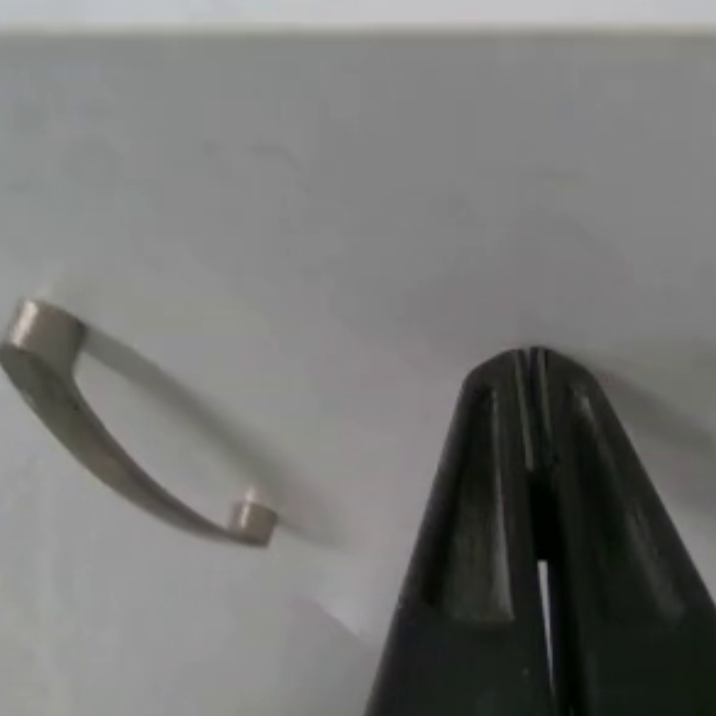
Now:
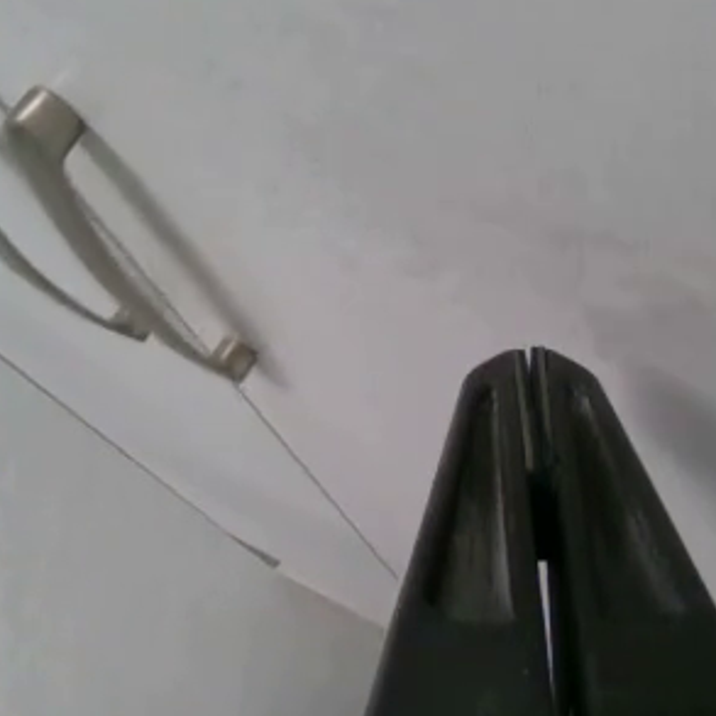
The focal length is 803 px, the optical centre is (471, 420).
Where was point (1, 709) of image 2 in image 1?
[46, 672]
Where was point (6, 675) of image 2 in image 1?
[52, 639]
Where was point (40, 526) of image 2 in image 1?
[92, 496]
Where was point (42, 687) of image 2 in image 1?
[87, 653]
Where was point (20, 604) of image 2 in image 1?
[69, 571]
